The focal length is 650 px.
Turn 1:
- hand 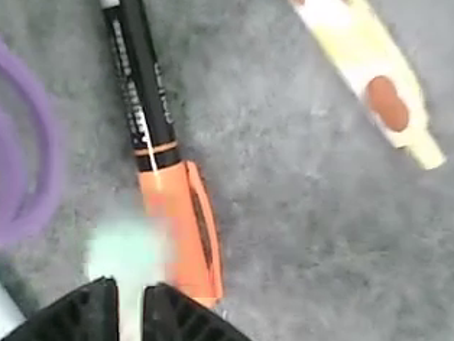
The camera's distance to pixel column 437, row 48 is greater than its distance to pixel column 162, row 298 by 0.043 metres.
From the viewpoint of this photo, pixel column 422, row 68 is 0.173 metres away.
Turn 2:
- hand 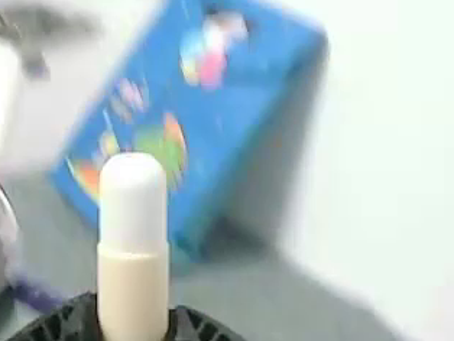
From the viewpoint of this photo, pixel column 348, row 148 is 0.582 metres away.
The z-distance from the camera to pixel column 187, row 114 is 0.610 metres.
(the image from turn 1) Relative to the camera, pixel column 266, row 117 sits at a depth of 0.171 metres.
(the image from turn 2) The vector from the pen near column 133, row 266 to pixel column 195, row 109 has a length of 0.493 metres.
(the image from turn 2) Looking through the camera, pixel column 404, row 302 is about 0.566 metres away.
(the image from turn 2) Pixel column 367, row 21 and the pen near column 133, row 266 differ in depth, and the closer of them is the pen near column 133, row 266.
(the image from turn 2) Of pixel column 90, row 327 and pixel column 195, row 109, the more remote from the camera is pixel column 195, row 109.
